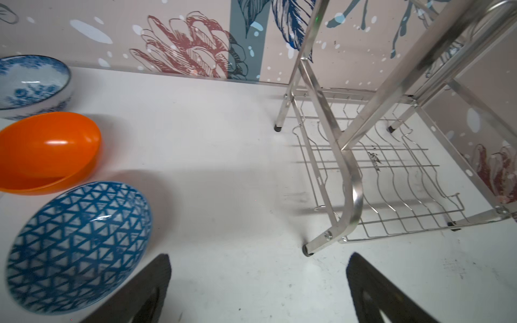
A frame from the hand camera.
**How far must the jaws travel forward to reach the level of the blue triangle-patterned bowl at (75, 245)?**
8.6 cm

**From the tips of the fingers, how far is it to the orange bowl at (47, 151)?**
33.4 cm

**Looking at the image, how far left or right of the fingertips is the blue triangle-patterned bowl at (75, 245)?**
left 20.9 cm

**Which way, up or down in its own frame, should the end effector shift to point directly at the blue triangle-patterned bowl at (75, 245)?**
down

